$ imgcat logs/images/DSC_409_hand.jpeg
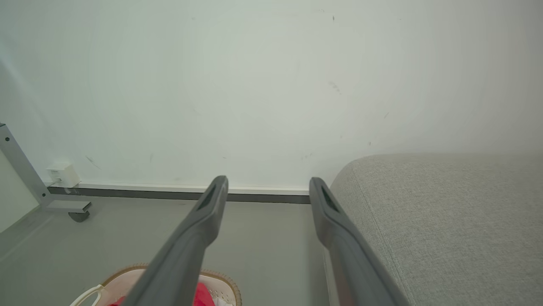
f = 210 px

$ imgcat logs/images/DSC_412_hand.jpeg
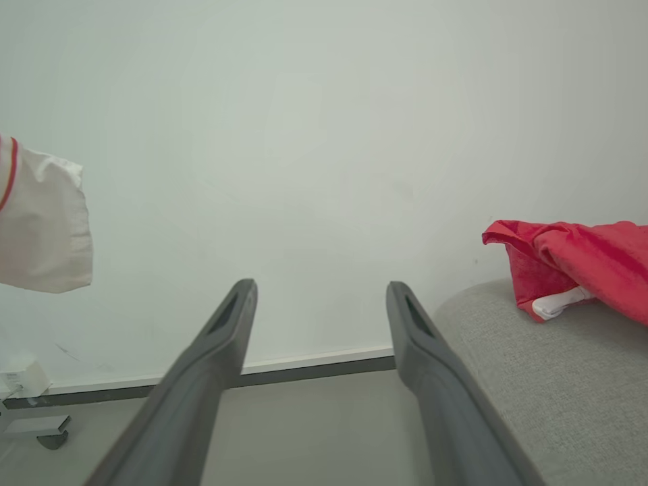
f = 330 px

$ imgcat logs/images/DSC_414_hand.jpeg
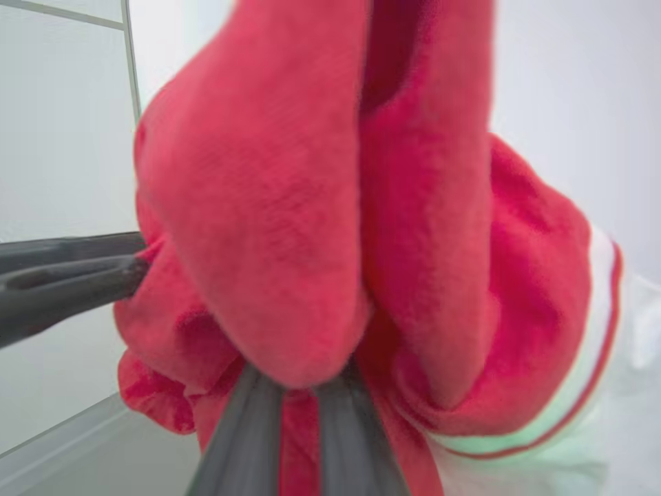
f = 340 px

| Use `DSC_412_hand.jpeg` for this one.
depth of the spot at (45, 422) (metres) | 0.730 |
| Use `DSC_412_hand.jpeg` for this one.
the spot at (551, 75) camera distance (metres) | 0.561 |
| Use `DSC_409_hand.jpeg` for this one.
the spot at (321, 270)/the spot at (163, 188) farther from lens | spot at (163, 188) |
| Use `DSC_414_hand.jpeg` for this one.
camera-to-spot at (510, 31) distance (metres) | 0.456 |
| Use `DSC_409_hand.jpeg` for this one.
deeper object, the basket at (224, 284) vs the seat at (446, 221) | basket |
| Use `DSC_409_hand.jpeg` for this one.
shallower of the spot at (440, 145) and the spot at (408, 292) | spot at (408, 292) |
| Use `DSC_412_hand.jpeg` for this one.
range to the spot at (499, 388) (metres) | 0.298 |
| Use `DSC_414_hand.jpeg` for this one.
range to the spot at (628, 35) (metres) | 0.392 |
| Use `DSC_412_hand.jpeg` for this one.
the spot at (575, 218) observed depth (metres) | 0.642 |
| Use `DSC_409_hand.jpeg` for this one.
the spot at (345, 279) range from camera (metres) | 0.065 |
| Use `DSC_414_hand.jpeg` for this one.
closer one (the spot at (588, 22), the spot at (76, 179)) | spot at (588, 22) |
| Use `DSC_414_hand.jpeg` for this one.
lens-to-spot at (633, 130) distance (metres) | 0.409 |
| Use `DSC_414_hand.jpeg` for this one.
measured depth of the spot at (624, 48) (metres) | 0.397 |
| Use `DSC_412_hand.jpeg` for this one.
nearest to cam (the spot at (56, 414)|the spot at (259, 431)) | spot at (259, 431) |
